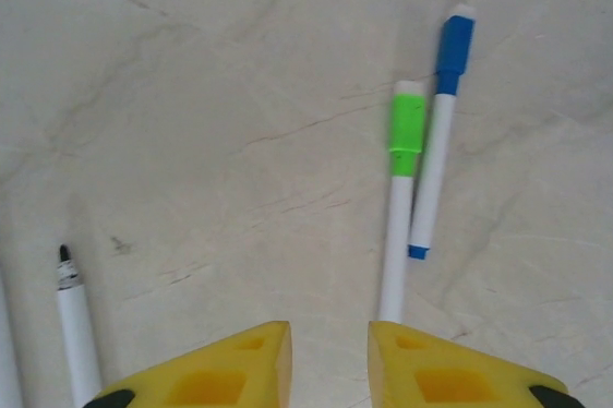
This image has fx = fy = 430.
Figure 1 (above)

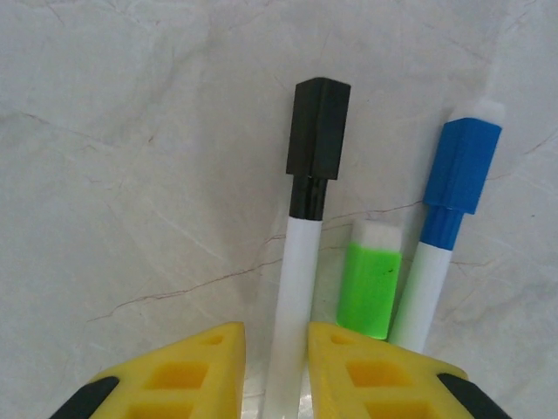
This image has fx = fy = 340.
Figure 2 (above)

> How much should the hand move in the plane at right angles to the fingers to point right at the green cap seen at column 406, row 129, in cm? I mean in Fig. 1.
right 3.3, up 1.3
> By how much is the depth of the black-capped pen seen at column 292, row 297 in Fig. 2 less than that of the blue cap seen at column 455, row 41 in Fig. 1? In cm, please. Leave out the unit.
9.8
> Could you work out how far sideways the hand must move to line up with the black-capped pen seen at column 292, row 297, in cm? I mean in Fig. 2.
right 0.4
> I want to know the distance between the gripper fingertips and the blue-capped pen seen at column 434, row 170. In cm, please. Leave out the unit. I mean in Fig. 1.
11.1
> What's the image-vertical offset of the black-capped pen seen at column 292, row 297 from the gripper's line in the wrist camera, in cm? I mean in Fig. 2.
up 1.3
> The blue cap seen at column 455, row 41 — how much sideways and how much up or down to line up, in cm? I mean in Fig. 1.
right 5.6, up 4.6
